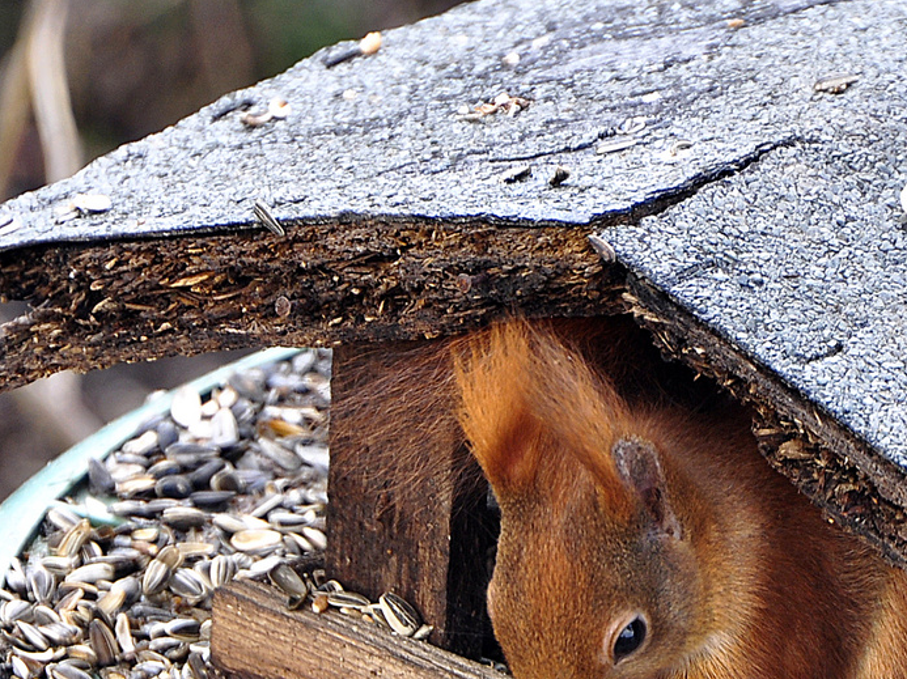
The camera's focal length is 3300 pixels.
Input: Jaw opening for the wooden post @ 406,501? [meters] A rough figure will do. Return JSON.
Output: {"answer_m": 0.04}
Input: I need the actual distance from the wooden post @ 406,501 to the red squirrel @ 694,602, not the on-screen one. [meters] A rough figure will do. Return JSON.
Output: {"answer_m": 0.08}
